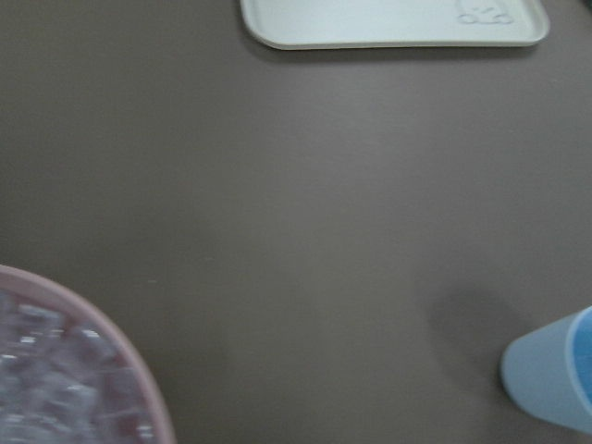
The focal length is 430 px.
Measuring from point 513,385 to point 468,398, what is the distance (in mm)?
32

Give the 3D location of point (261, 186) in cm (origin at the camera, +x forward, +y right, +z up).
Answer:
(34.4, -2.8, 3.1)

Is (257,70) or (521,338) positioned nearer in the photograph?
(521,338)

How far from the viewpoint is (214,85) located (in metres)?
0.372

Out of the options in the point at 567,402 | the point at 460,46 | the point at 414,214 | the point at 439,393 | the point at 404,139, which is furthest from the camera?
the point at 460,46

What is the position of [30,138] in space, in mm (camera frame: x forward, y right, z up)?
(342, -212, 69)

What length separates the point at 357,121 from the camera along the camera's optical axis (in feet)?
1.219

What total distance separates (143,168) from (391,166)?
0.202 metres

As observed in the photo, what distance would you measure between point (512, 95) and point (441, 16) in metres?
0.105

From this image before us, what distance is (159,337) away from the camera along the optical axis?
30.0 cm

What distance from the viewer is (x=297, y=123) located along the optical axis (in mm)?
366

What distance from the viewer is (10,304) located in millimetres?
227

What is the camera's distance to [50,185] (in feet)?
1.083

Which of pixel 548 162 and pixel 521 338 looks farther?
pixel 548 162

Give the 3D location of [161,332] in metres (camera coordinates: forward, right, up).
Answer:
(0.301, -0.095, -0.076)

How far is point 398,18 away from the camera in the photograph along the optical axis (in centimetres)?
41.2

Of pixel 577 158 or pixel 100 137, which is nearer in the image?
pixel 100 137

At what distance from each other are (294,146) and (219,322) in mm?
154

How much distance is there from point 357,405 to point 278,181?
0.176m

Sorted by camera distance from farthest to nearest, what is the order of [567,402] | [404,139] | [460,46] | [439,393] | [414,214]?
1. [460,46]
2. [404,139]
3. [414,214]
4. [439,393]
5. [567,402]

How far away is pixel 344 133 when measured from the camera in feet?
1.203

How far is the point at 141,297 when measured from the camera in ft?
1.011

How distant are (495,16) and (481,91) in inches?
3.73
